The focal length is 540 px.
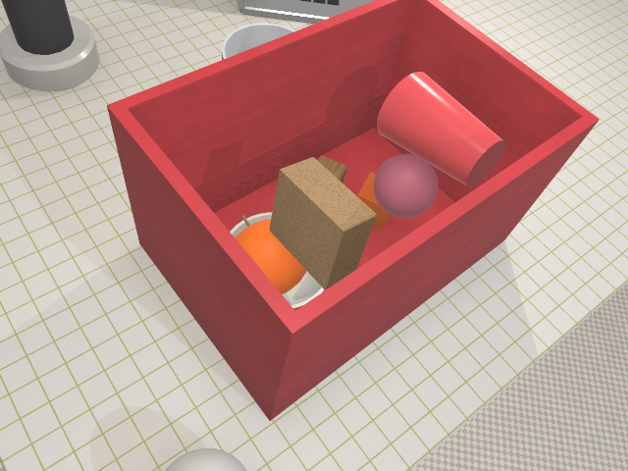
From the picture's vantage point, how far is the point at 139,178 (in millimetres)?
378

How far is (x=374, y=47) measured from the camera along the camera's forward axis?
0.499 m

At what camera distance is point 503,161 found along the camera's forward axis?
1.622ft

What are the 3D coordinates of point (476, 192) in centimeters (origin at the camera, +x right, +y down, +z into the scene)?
(10.7, -2.8, 35.6)

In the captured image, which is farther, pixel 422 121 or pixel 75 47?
pixel 75 47

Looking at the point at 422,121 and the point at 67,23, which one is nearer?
the point at 422,121

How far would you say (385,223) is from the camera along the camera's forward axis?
1.725 ft

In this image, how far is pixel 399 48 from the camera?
52.7cm

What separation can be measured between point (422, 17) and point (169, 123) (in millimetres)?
253

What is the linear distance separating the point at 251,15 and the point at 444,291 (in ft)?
1.456

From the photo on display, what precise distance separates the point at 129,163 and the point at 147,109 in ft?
0.137

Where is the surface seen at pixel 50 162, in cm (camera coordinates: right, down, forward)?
(-26.2, -7.3, 53.2)

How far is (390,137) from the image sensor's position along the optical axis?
0.478 meters

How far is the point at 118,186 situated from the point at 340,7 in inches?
15.65

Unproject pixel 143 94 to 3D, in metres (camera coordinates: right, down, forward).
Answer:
(-0.116, -0.096, 0.364)

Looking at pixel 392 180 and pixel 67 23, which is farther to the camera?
pixel 67 23

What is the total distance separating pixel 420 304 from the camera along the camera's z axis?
0.496 meters

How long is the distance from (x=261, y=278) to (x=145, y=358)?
0.625 ft

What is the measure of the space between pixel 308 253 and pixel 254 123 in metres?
0.135

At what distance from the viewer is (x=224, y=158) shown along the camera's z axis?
0.468 m

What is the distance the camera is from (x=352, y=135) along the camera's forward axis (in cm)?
59.7
